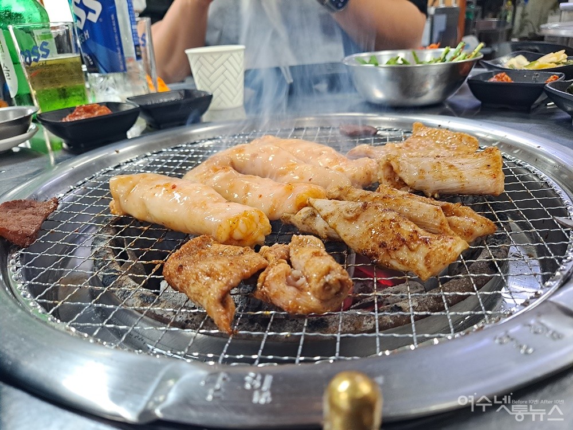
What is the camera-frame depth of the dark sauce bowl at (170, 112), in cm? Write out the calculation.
Opposite edges: (139, 108), (212, 98)
True size across the view ≈ 8.2 cm
Size in pixels = √((212 - 139)² + (108 - 98)²) = 74 px
Focal length ≈ 400 px
Depth = focal length · true size / size in pixels = 400 · 8.2 / 74 = 44.3 cm
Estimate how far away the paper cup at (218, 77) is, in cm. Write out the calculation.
Opposite edges: (214, 46), (214, 110)
True size across the view ≈ 8.1 cm
Size in pixels = 110 - 46 = 64 px
Depth = focal length · true size / size in pixels = 400 · 8.1 / 64 = 50.6 cm
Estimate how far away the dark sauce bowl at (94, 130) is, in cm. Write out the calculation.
Opposite edges: (39, 123), (139, 108)
True size across the view ≈ 10.1 cm
Size in pixels = √((139 - 39)² + (123 - 108)²) = 101 px
Depth = focal length · true size / size in pixels = 400 · 10.1 / 101 = 40.0 cm
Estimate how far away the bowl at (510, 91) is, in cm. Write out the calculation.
Opposite edges: (468, 78), (563, 78)
True size across the view ≈ 9.8 cm
Size in pixels = 563 - 468 = 95 px
Depth = focal length · true size / size in pixels = 400 · 9.8 / 95 = 41.3 cm
